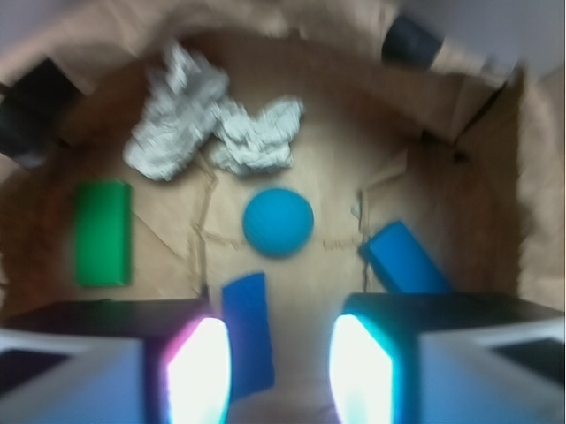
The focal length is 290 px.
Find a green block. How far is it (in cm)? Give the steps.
Position in the image: (103, 208)
Opposite edges: (103, 182), (103, 285)
Size in pixels = 285 - 182 = 103 px
True size ≈ 6.2 cm
Distance from the camera = focal length * true size / size in pixels = 290 * 6.2 / 103 = 17.5 cm
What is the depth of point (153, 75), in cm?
14.5
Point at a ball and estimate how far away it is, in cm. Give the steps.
Position in the image: (278, 223)
Opposite edges: (242, 222), (313, 222)
Size in pixels = 313 - 242 = 71 px
True size ≈ 4.0 cm
Distance from the camera = focal length * true size / size in pixels = 290 * 4.0 / 71 = 16.3 cm
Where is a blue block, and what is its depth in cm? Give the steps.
Position in the image: (401, 264)
Opposite edges: (385, 284), (425, 253)
Size in pixels = sqrt((425 - 385)^2 + (284 - 253)^2) = 51 px
True size ≈ 3.1 cm
Distance from the camera = focal length * true size / size in pixels = 290 * 3.1 / 51 = 17.6 cm
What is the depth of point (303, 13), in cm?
12.0
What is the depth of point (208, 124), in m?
0.166
